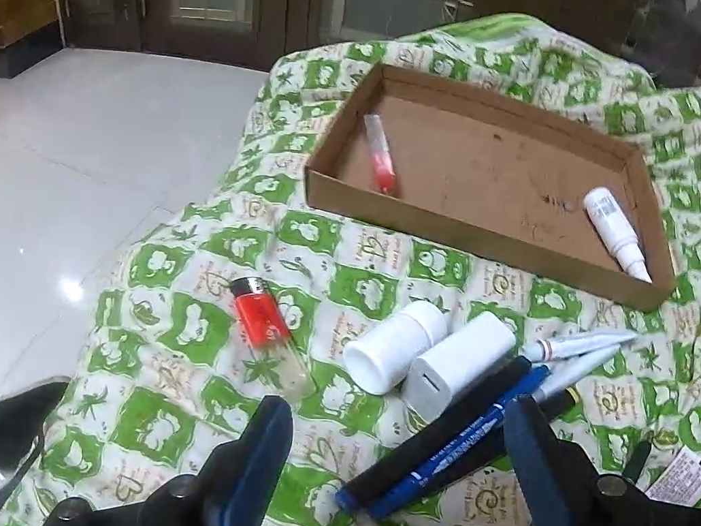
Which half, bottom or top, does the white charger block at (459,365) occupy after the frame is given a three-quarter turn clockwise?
Top
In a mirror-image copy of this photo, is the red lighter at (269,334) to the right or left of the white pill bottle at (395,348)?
Right
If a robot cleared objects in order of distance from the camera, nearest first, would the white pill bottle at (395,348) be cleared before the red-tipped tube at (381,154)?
Yes
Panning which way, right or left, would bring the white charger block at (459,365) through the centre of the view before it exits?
Right
